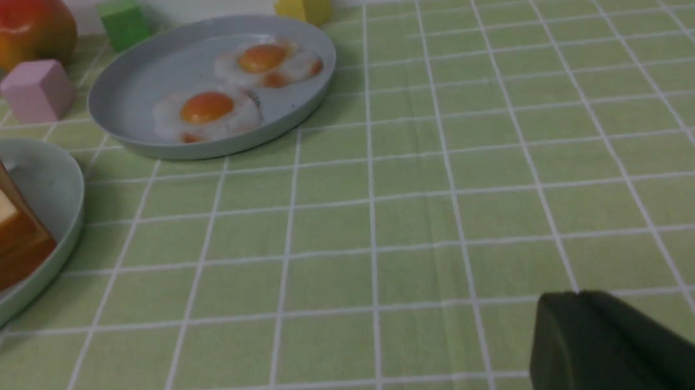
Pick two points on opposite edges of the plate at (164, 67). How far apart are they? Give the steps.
Actual span ≈ 18.3 cm
Edges: (93, 118), (335, 57)
Apparent span = √((335 - 93)² + (118 - 57)²) = 250 px
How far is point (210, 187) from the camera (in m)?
0.38
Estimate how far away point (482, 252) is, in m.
0.31
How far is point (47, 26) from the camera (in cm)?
48.2
